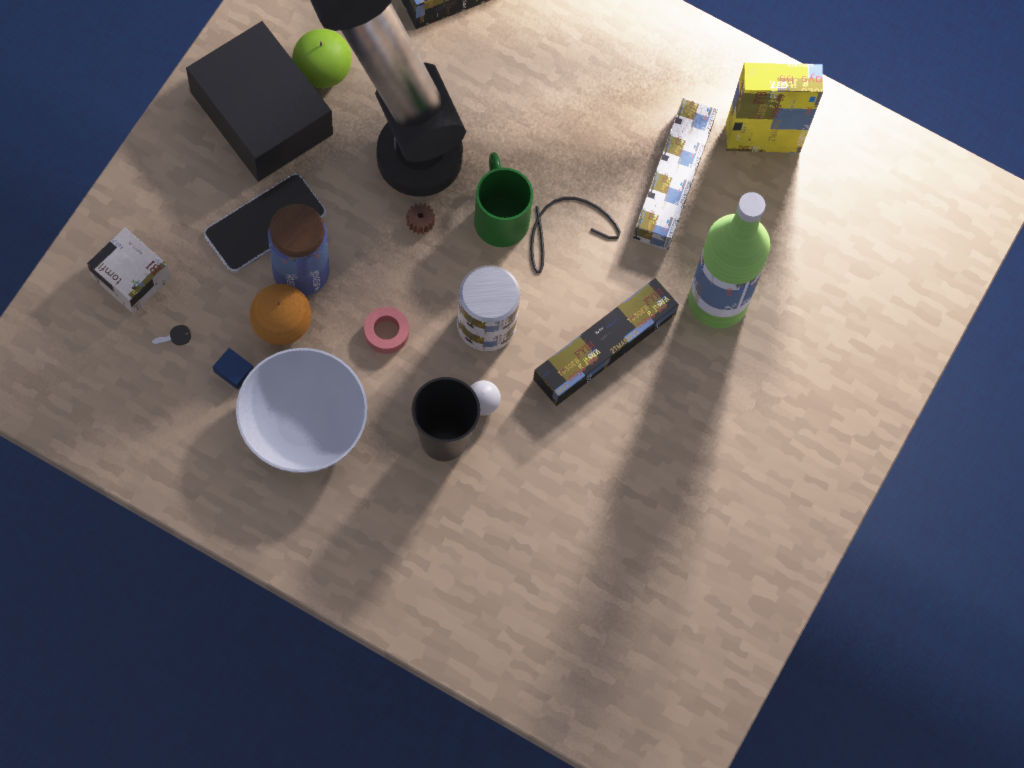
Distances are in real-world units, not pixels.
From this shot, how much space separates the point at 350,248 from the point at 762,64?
0.562 m

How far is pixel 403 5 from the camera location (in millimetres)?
3073

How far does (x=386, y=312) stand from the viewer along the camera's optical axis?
9.545 ft

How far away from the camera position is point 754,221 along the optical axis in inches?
105.60

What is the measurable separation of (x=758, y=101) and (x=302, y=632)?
117.4cm

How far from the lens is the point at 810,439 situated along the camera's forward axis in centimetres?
290.0

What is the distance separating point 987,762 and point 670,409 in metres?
0.993

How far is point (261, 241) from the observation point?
2.944 metres

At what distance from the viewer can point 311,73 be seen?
2.975 metres

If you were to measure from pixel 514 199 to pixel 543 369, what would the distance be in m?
0.244

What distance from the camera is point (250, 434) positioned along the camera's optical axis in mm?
2840

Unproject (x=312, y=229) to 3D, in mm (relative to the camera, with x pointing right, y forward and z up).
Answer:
(-239, 2811, 185)

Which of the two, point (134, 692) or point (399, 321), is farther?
point (134, 692)

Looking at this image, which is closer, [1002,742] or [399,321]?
[399,321]

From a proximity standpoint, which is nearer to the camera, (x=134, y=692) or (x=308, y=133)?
(x=308, y=133)

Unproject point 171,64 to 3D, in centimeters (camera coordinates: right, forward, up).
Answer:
(-56.3, 387.4, 52.8)

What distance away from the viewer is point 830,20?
3.958 m

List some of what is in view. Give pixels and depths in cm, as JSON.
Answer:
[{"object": "bottle", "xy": [730, 265], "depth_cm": 276.1}, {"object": "box", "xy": [129, 270], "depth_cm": 288.0}]
